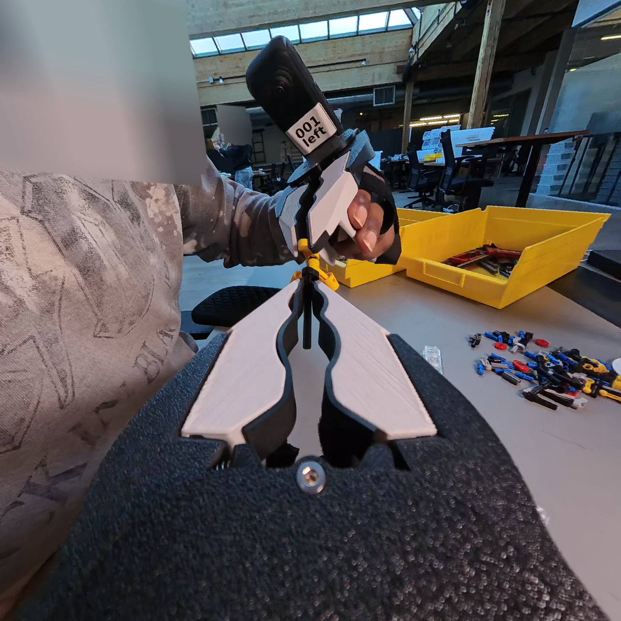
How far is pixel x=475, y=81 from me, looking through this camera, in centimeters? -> 427.6 cm
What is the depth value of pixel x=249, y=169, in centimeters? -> 442.4 cm
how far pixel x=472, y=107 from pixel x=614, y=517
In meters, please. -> 6.133 m
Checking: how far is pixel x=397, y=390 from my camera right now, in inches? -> 2.9 in
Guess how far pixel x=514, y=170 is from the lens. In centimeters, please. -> 482.0 cm
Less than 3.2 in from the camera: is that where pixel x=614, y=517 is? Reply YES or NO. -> NO
